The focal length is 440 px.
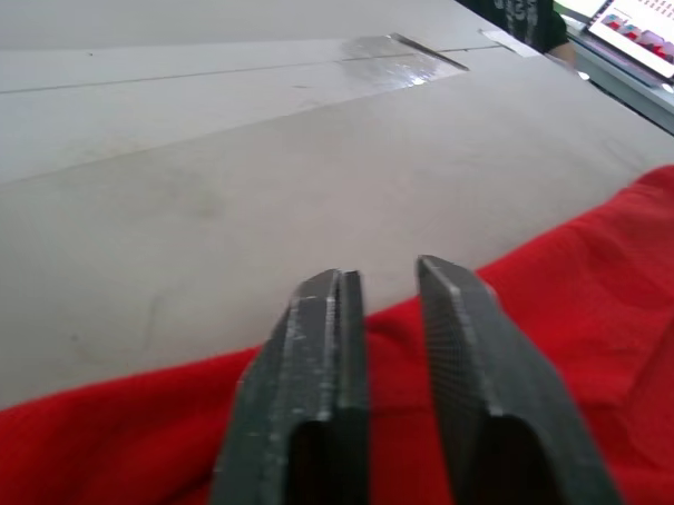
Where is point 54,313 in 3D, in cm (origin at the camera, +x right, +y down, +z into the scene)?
(-5.9, 1.3, 9.1)

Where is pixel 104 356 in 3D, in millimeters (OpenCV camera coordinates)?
(-46, 21, 87)

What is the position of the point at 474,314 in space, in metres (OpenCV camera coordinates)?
(0.022, 0.010, 0.069)

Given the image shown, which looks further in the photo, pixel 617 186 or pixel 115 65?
pixel 617 186

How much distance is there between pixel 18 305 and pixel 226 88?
135 millimetres

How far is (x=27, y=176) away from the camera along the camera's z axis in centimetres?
11.8

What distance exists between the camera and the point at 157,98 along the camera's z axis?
16.9cm

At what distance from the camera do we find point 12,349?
8.2 cm

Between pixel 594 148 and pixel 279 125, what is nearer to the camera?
pixel 279 125

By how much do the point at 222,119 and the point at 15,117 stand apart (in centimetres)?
6.7

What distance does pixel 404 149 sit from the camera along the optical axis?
20.9cm

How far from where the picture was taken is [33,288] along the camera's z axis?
3.71 inches

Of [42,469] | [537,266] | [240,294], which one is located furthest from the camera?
[537,266]

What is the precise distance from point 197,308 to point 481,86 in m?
0.321

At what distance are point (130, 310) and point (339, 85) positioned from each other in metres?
0.186

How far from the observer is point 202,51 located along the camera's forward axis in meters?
0.216

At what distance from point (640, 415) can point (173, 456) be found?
12.2 cm

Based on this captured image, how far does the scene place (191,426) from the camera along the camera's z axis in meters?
0.080

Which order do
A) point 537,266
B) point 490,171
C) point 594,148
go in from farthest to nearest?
point 594,148 > point 490,171 > point 537,266

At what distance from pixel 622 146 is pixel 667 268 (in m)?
0.217

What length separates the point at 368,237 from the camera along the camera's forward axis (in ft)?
0.481

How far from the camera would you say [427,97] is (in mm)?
280

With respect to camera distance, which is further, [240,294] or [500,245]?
[500,245]
